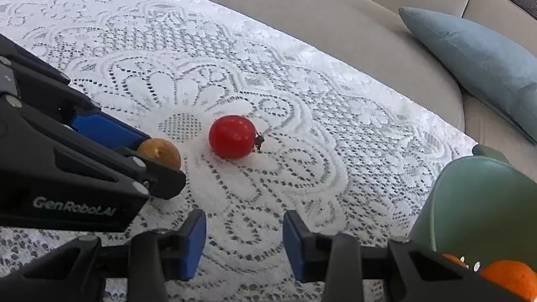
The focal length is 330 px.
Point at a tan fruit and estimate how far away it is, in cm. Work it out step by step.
Position in the image: (153, 145)
Endpoints: (142, 143), (181, 158)
Size in pixels = √((181 - 142)² + (158 - 143)²) = 42 px
Actual size ≈ 2.4 cm
Distance = focal length × actual size / size in pixels = 330 × 2.4 / 42 = 18.9 cm
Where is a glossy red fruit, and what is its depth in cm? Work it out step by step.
Position in the image: (232, 135)
Endpoints: (209, 137), (256, 137)
Size in pixels = 256 - 209 = 47 px
Actual size ≈ 3.2 cm
Distance = focal length × actual size / size in pixels = 330 × 3.2 / 47 = 22.5 cm
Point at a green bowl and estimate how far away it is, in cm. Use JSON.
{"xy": [483, 211], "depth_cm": 17.9}
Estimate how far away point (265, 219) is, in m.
0.200
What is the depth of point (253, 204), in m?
0.207
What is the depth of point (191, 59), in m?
0.334
